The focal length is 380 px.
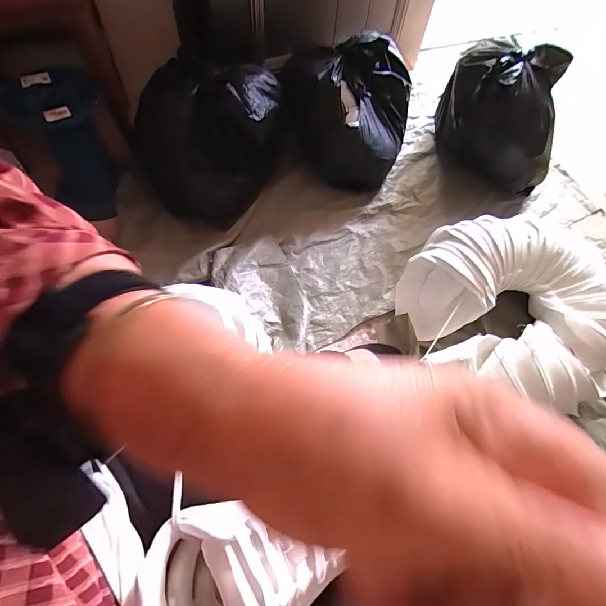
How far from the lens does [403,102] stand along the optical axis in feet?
3.651

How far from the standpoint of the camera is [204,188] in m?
1.040

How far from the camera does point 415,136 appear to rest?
130.5 centimetres

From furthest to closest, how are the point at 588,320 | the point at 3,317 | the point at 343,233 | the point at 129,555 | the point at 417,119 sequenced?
1. the point at 417,119
2. the point at 343,233
3. the point at 588,320
4. the point at 129,555
5. the point at 3,317

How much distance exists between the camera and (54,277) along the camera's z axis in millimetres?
151

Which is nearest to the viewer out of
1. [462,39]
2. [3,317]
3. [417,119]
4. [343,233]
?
[3,317]

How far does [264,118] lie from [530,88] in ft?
2.227

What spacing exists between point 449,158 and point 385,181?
0.234m

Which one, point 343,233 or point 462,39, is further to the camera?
point 462,39

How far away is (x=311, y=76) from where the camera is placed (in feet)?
3.162

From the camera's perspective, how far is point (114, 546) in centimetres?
28.4

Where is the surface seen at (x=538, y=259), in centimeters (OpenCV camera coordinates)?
(53.7, -9.9, 87.4)

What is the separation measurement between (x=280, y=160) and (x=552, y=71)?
73.9 centimetres

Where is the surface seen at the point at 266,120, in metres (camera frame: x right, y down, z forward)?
(-0.088, -0.438, 0.917)

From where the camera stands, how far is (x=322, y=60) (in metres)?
0.969

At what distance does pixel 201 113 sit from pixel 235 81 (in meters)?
0.104

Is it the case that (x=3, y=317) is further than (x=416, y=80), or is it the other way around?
(x=416, y=80)

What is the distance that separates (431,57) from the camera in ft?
4.754

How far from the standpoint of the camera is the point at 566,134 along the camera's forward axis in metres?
1.437

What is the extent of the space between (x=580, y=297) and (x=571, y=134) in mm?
957

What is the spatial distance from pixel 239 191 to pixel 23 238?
923 mm

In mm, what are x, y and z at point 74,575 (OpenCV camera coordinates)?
(-146, 174, 244)

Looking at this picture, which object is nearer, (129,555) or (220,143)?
(129,555)
